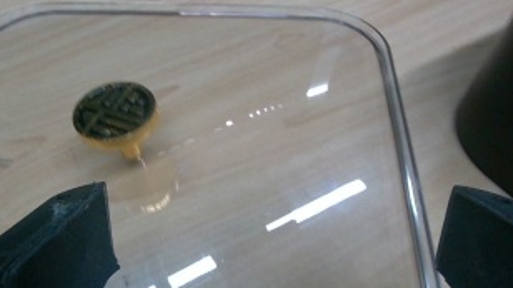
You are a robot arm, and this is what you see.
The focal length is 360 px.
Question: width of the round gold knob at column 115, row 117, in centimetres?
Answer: approx. 3.3 centimetres

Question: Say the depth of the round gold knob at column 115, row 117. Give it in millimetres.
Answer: approx. 140 millimetres

